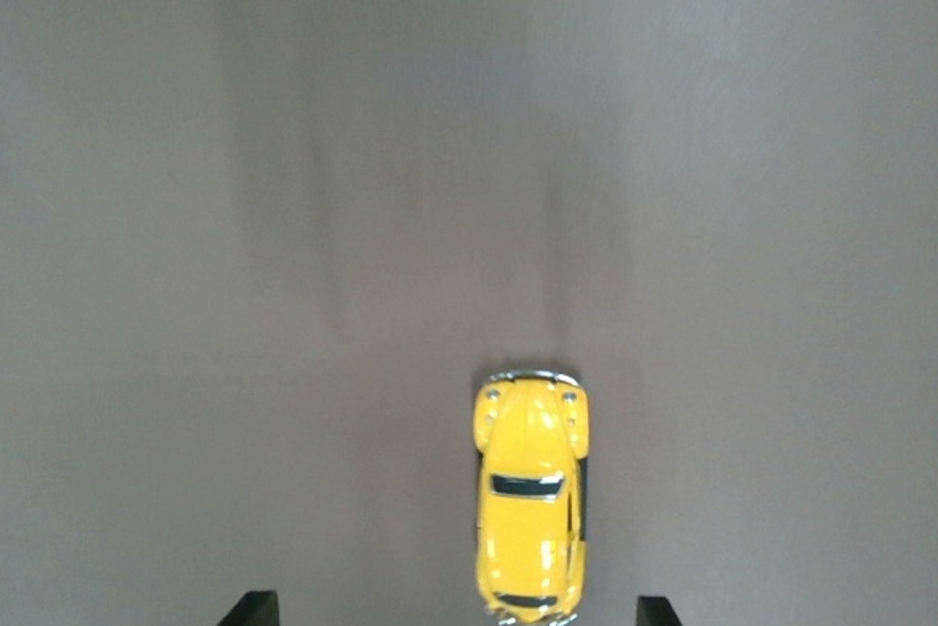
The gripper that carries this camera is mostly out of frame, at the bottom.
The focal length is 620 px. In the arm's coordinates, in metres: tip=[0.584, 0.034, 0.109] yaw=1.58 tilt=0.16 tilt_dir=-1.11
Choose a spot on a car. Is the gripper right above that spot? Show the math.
Car: at (532, 497)
Going straight down, the gripper lands at: (502, 502)
Gap right in the picture ≈ 0.011 m
Gap up in the picture ≈ 0.003 m
Picture right, in the arm's axes = (cos(yaw), sin(yaw)) = (cos(1.58), sin(1.58)) = (-0.009, 1.000)
Picture up, in the arm's axes = (-sin(yaw), cos(yaw)) = (-1.000, -0.009)
Move = gap right × picture right + gap up × picture up = 0.011 × (-0.009, 1.000) + 0.003 × (-1.000, -0.009) = (-0.003, 0.011) m
Goal = tip + move = (0.584, 0.034) + (-0.003, 0.011) = (0.581, 0.045) m
Length of the move = √((-0.003)² + 0.011²) = 0.011 m
Lined up (within 0.02 m)? 0.011 < 0.02, so yes
